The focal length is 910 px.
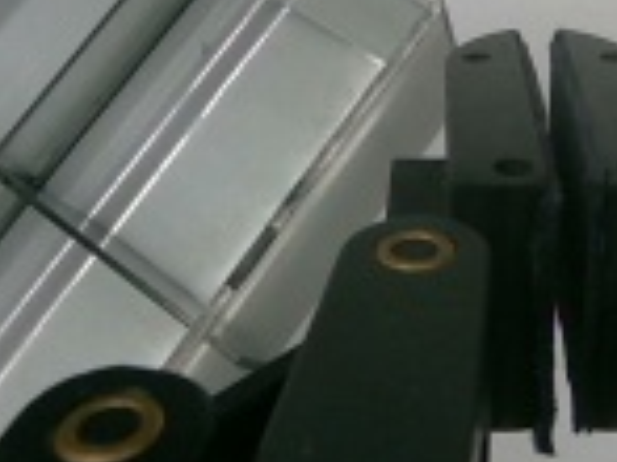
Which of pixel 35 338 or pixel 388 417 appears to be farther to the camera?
pixel 35 338

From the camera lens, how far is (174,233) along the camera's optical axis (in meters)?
0.187

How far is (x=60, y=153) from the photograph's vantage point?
0.632 ft

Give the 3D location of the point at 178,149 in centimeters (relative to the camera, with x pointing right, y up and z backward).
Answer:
(-2.5, 1.7, -19.2)

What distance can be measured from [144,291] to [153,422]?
12.1 centimetres

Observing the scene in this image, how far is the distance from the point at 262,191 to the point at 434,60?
0.169 ft

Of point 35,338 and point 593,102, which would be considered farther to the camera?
point 35,338

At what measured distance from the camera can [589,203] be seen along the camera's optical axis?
81mm

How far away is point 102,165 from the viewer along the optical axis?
0.635 ft

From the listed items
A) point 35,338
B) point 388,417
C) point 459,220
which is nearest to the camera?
point 388,417

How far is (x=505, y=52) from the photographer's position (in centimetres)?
10.5

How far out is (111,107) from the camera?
0.195 meters

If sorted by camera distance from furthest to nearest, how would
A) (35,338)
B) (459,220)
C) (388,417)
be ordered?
(35,338), (459,220), (388,417)

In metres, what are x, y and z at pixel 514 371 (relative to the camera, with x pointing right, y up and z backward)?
(0.019, -0.013, -0.084)

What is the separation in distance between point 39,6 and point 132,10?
0.040m

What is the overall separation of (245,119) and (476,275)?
12.3cm

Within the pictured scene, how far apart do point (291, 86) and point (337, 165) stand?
2.04 inches

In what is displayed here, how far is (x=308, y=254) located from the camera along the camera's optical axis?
0.154 meters

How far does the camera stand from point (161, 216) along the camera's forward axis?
0.189 meters

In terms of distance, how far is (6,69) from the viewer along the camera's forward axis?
20.9 centimetres

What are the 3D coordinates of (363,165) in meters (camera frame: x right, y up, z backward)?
(0.009, 0.011, -0.150)

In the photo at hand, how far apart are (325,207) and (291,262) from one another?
1.0 cm
